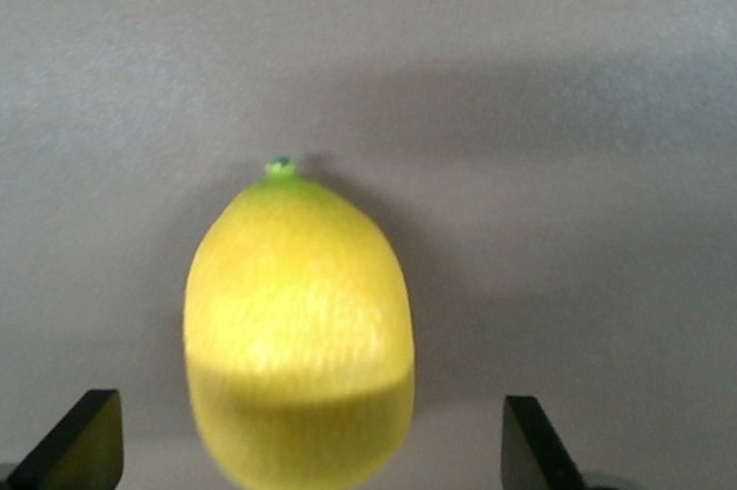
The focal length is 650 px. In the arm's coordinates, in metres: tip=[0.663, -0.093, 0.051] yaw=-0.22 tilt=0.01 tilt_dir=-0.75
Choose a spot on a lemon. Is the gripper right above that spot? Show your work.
Lemon: at (299, 317)
Spot straight below the gripper: (313, 426)
Gap right in the picture ≈ -0.003 m
Gap up in the picture ≈ 0.030 m
Picture right, in the arm's axes = (cos(yaw), sin(yaw)) = (cos(-0.22), sin(-0.22)) = (0.976, -0.218)
Picture up, in the arm's axes = (-sin(yaw), cos(yaw)) = (0.218, 0.976)
Move = gap right × picture right + gap up × picture up = -0.003 × (0.976, -0.218) + 0.030 × (0.218, 0.976) = (0.004, 0.030) m
New position = tip + move = (0.663, -0.093) + (0.004, 0.030) = (0.667, -0.063) m
Length of the move = √(0.004² + 0.030²) = 0.030 m
Lined up (within 0.02 m)? 0.030 ≥ 0.02, so no
